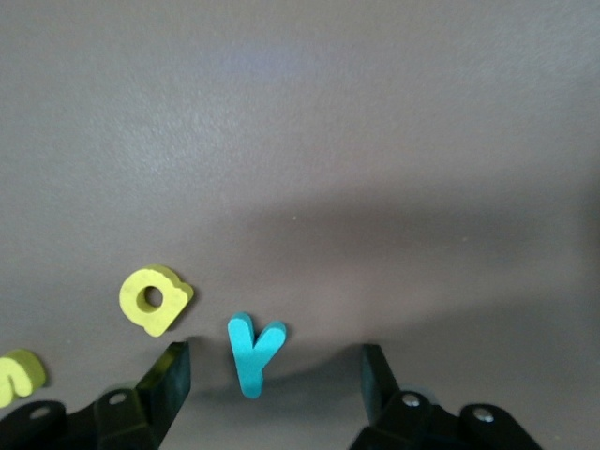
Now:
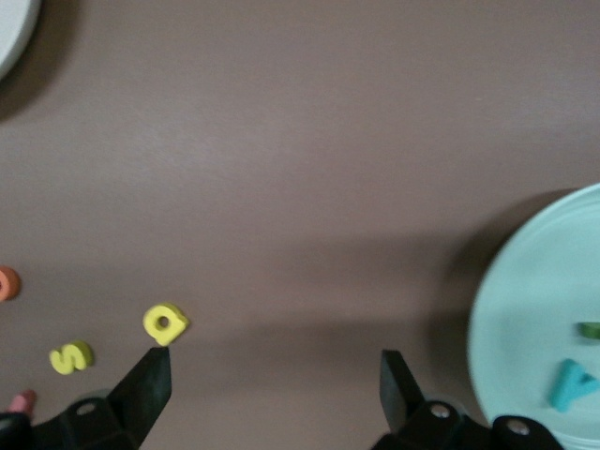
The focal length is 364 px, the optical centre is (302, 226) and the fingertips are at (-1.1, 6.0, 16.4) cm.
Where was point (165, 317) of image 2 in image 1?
[154, 288]
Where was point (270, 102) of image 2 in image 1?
out of view
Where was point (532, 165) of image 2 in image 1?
out of view
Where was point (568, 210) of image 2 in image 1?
out of view
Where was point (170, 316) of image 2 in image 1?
[162, 285]
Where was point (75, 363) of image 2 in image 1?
[15, 386]
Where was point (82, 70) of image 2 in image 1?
out of view
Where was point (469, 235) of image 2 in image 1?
out of view
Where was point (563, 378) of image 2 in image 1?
out of view
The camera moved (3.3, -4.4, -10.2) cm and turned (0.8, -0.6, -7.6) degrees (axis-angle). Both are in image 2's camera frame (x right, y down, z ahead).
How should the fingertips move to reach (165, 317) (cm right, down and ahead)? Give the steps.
In image 1: (154, 288)
Lens distortion: small
With the camera's turn undone = (154, 288) rotated by (-0.8, 0.6, 7.6) degrees = (151, 273)
Disparity in y = 273 - 317 = -44 px
Pixels from centre = 273 - 226 = 47 px
Depth = (focal length · move down - pixels from centre · move ahead) / disparity = (364 · (-4.4) - 47 · (-10.2)) / (-44) = (-1601.6 - (-479.4)) / (-44) = -1122.2 / (-44) = 25.5 cm
Right of the camera = (x - centre x) · depth / focal length = (165 - 302) · 25.5 / 364 = -9.6 cm
Down from the camera = (y - centre y) · depth / focal length = (317 - 226) · 25.5 / 364 = 6.4 cm
From the fingertips = (right, down, depth) - fingertips = (-9.6, 6.4, 25.5) - (-1.1, 6.0, 16.4) = (-8.5, 0.4, 9.1) cm
Would closing now pinch that exact spot? no
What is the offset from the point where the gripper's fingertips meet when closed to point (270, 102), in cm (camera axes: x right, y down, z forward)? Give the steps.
In image 1: out of view, so can't triangulate
Depth ≈ 23.8 cm
Right of the camera = (x - centre x) · depth / focal length = (270 - 302) · 23.8 / 364 = -2.1 cm
Down from the camera = (y - centre y) · depth / focal length = (102 - 226) · 23.8 / 364 = -8.1 cm
From the fingertips = (right, down, depth) - fingertips = (-2.1, -8.1, 23.8) - (-1.1, 6.0, 16.4) = (-1.0, -14.1, 7.4) cm
Would closing now pinch that exact spot? no
